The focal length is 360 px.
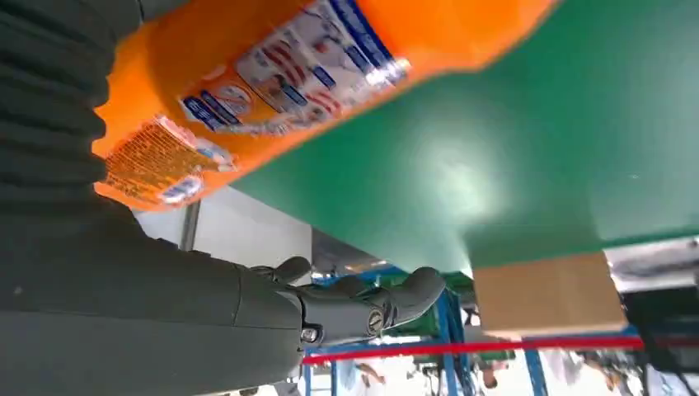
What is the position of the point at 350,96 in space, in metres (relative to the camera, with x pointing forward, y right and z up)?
(0.143, 0.001, 0.041)

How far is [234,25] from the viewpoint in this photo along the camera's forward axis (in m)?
0.126

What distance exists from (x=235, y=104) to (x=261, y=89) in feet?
0.048

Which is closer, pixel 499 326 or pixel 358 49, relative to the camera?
pixel 358 49

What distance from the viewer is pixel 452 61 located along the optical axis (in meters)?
0.128

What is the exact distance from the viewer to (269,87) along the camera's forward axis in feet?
0.460

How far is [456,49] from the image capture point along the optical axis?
121 millimetres

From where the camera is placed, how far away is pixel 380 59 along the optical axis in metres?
0.127

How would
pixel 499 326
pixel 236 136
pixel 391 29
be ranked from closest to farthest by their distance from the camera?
pixel 391 29
pixel 236 136
pixel 499 326

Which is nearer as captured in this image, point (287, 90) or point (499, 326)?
point (287, 90)

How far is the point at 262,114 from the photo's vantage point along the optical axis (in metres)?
0.151

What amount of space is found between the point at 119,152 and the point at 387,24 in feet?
0.456

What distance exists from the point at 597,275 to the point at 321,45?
24.16 inches

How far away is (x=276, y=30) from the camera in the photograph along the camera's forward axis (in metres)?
0.124

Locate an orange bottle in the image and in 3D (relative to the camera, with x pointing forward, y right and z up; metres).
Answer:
[280, 75], at (0.136, -0.026, 0.048)

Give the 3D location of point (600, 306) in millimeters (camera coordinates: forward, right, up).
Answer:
(537, 382, -162)

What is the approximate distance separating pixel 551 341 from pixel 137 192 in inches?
86.50

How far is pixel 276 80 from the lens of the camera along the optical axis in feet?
0.450
